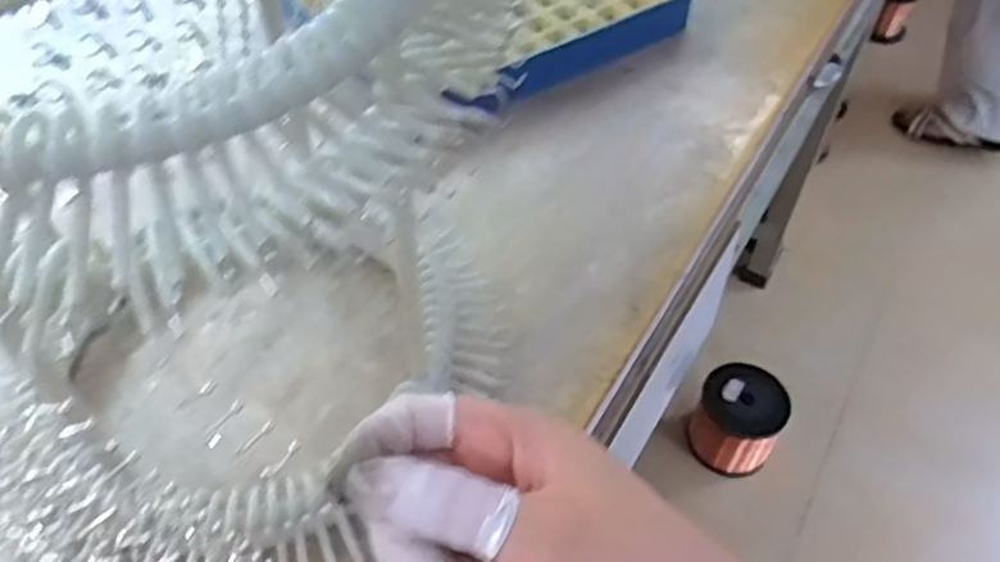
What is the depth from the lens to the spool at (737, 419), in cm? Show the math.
Edges: (761, 368), (710, 470)
True size across the line of sight ≈ 16.8 cm
Apparent size = √((761 − 710)² + (470 − 368)²) = 114 px
Focal length ≈ 790 px
Distance = focal length × true size ÷ apparent size = 790 × 16.8 ÷ 114 = 116.4 cm
